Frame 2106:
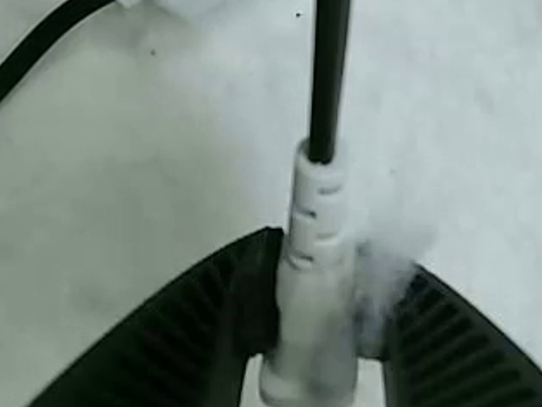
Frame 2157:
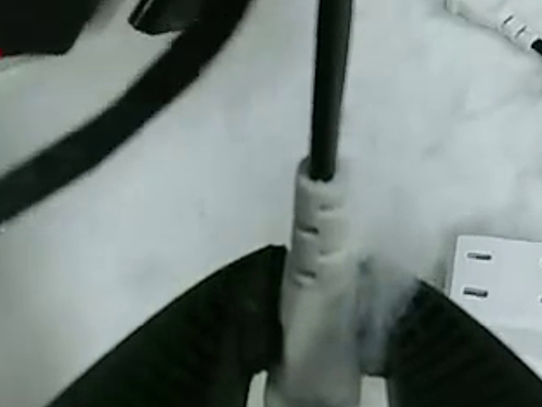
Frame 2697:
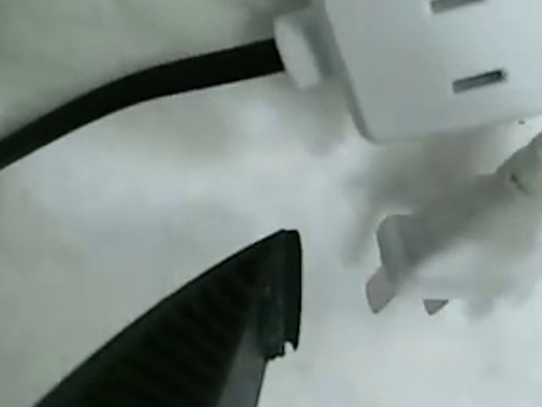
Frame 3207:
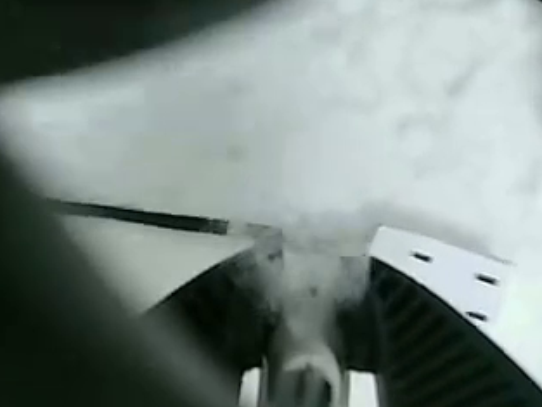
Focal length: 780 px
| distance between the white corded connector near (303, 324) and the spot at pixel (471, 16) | 0.207 m |
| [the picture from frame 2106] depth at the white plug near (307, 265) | 0.121 m |
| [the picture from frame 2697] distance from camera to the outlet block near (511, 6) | 0.094 m |
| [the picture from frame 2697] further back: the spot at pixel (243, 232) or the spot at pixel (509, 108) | The spot at pixel (243, 232) |
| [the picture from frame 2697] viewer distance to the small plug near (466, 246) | 0.119 m |
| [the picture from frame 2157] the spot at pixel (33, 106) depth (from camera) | 0.316 m |
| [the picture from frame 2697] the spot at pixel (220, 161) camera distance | 0.137 m |
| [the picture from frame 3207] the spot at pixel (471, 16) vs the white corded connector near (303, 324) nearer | The white corded connector near (303, 324) |
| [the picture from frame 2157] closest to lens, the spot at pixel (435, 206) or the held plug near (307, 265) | The held plug near (307, 265) |
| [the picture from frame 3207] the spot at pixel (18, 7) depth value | 0.094 m |
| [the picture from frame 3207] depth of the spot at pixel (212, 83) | 0.284 m |
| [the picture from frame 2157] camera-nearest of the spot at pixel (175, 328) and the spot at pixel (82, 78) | The spot at pixel (175, 328) |
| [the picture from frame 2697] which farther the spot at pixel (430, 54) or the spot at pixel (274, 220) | The spot at pixel (274, 220) |
